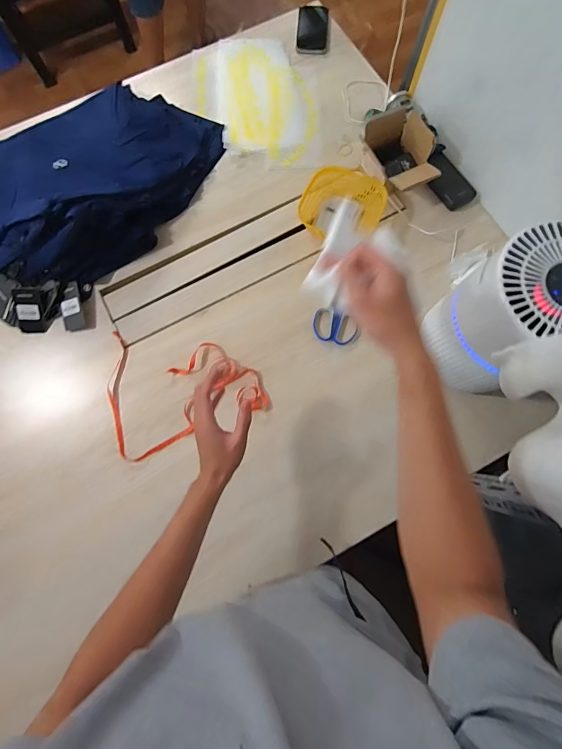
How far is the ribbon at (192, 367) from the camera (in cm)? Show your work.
Edges: (107, 396), (269, 396)
Physical size ≈ 32.5 cm
Size in pixels = 269 − 107 = 162 px
Focal length ≈ 390 px
Depth = focal length × physical size / size in pixels = 390 × 32.5 / 162 = 78.2 cm
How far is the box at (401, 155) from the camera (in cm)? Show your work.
Edges: (402, 106), (402, 192)
Physical size ≈ 19.0 cm
Size in pixels = 192 − 106 = 86 px
Depth = focal length × physical size / size in pixels = 390 × 19.0 / 86 = 86.2 cm
